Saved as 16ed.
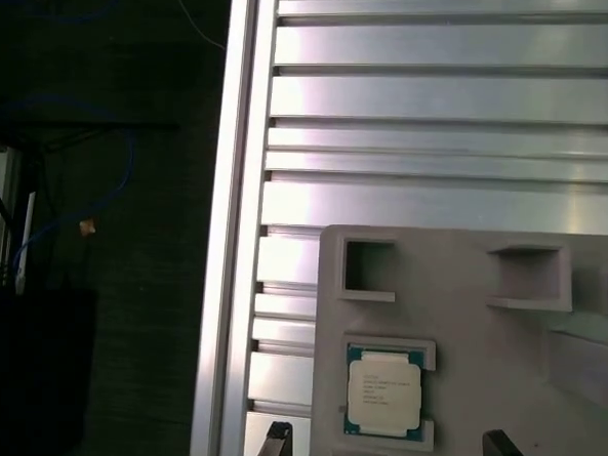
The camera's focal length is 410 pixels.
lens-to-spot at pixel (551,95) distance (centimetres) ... 27.0
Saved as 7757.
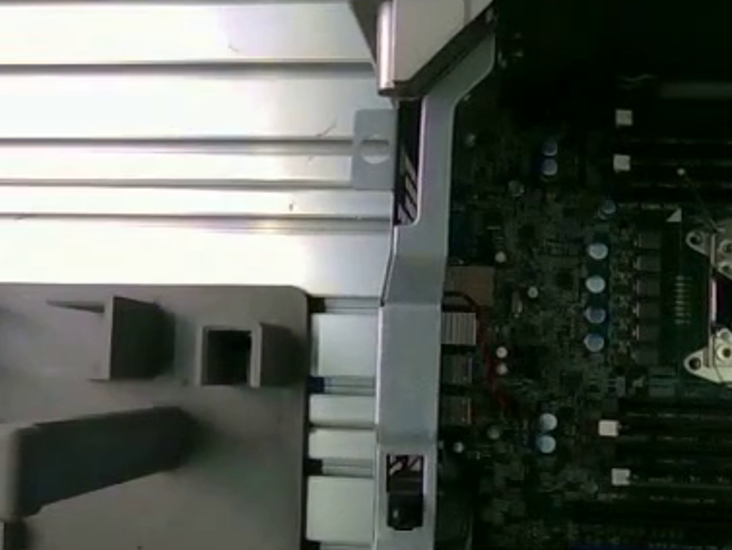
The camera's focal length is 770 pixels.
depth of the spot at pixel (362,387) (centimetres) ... 37.3
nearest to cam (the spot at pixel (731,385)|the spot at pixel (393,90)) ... spot at pixel (393,90)
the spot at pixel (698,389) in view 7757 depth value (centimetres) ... 32.5
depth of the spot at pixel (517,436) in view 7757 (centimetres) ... 33.6
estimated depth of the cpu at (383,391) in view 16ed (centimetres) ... 24.4
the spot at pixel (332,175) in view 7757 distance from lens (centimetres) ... 38.8
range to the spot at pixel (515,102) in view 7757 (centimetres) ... 35.4
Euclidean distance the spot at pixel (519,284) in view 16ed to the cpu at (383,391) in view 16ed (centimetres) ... 10.9
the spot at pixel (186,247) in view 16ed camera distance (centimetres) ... 114.8
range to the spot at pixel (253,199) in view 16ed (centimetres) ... 28.5
